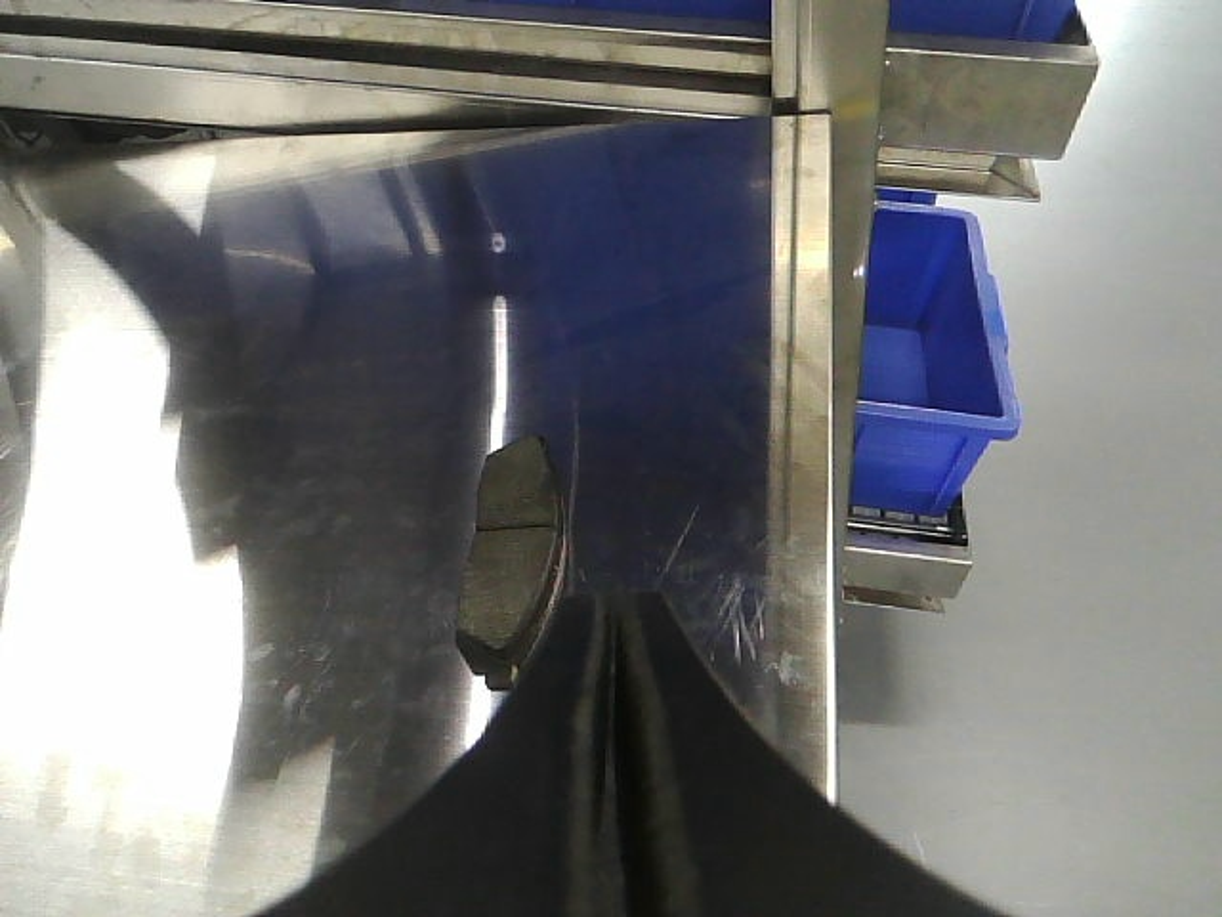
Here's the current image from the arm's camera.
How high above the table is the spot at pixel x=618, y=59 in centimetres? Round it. 2
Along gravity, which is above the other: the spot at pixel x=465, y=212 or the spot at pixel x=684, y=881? spot at pixel x=684, y=881
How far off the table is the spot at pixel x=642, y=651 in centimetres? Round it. 22
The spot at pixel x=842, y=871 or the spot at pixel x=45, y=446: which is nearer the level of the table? spot at pixel x=45, y=446
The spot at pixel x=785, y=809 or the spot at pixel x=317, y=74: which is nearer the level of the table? spot at pixel x=317, y=74
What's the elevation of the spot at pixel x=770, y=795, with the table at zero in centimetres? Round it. 24
